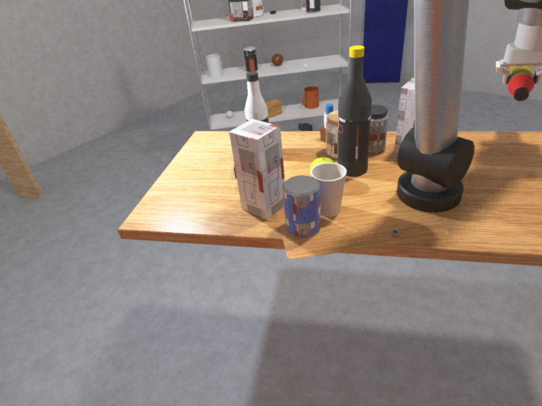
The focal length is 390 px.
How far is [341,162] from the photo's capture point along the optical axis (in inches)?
37.99

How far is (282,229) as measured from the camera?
82.7 cm

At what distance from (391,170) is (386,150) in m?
0.11

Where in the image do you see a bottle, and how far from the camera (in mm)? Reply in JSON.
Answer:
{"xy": [354, 118], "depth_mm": 880}

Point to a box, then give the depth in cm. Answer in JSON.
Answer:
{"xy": [259, 166], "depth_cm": 78.3}

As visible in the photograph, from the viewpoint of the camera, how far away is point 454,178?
2.602ft

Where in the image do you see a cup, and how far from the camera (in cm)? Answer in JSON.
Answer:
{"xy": [330, 187], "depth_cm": 79.2}

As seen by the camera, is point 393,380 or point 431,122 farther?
point 393,380

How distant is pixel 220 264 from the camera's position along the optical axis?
2.10 metres

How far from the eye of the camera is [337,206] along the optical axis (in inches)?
32.92

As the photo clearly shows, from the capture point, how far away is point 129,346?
173.1 centimetres

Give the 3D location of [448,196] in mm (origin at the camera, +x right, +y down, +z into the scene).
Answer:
(370, -13, 811)

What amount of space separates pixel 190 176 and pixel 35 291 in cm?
154.7

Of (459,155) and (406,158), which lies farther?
(406,158)

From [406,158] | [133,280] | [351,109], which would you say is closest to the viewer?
[406,158]

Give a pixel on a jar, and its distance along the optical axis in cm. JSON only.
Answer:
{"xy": [378, 129], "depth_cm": 100.1}

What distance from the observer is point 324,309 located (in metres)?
1.80

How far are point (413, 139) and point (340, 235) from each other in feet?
0.82

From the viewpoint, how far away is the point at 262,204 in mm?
840

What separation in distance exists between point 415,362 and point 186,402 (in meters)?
0.91

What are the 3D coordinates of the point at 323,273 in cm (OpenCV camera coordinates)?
(26.8, 36.1, 198.0)
